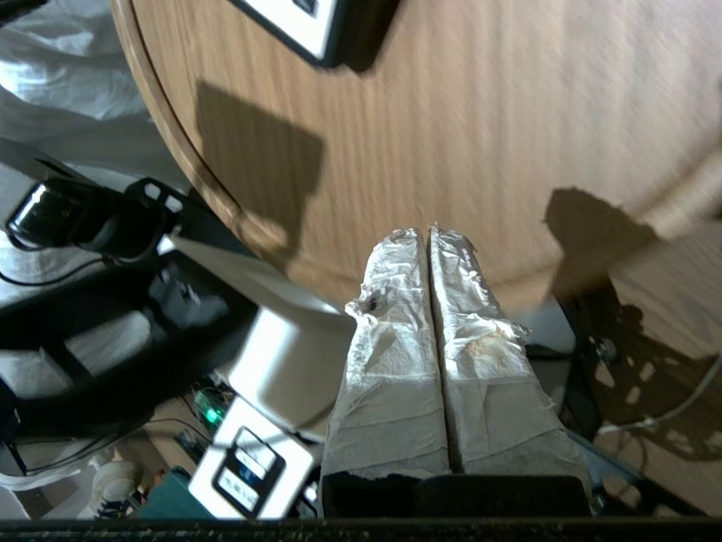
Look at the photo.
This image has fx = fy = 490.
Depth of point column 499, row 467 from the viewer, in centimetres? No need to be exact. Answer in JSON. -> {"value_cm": 7}
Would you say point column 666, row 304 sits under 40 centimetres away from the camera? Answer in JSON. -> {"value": false}
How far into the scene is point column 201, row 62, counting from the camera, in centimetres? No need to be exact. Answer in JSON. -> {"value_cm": 31}
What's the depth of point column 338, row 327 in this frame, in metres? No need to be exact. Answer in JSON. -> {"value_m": 0.37}
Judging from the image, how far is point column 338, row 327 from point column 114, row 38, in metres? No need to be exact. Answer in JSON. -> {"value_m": 0.40}
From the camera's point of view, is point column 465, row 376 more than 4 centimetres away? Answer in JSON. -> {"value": true}
